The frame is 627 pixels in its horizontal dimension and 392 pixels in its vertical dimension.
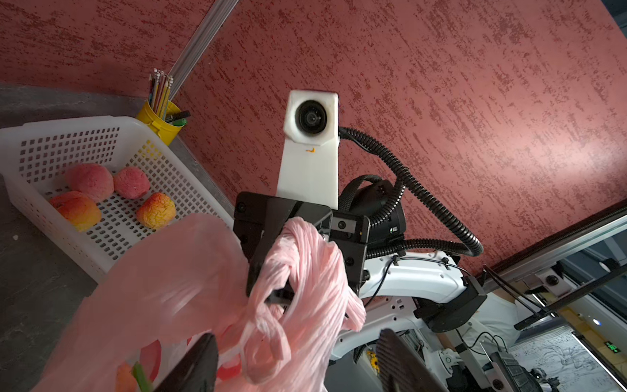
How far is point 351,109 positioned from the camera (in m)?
0.696

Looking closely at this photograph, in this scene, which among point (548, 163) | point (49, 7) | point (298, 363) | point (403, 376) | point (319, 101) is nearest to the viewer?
point (403, 376)

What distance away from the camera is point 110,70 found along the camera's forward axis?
22.99 inches

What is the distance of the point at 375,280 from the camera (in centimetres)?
30.8

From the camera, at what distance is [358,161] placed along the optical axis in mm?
724

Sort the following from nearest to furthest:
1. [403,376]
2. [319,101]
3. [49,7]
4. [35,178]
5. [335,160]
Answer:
[403,376]
[319,101]
[335,160]
[35,178]
[49,7]

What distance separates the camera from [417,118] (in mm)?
669

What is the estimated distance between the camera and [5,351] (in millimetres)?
261

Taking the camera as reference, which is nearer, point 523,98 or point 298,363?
point 298,363

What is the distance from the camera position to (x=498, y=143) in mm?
646

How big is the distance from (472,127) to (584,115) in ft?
0.712

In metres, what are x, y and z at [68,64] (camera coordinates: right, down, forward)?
(-0.525, -0.264, 0.497)

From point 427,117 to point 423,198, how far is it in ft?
1.753

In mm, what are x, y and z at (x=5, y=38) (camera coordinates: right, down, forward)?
(-528, -253, 393)

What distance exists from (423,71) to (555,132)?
0.331 meters

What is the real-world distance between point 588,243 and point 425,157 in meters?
0.418

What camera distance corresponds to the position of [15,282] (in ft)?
0.975

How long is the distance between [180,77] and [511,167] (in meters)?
0.960

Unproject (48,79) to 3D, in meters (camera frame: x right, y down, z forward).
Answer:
(-0.564, -0.231, 0.491)

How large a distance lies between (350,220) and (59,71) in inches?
27.66

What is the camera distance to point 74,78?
0.532 metres

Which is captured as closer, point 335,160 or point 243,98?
point 335,160
